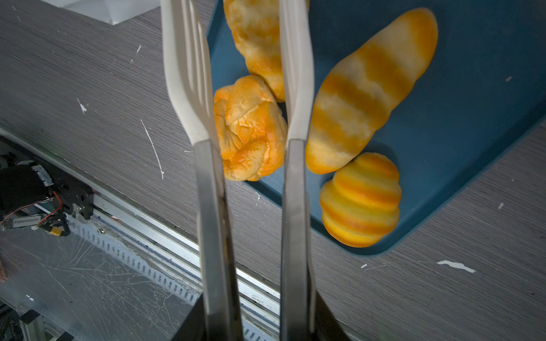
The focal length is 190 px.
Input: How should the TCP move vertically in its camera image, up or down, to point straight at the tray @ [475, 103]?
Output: up
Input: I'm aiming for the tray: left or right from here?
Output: right
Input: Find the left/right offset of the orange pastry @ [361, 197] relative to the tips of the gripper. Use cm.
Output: 8.7 to the right
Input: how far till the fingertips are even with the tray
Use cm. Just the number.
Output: 9.9
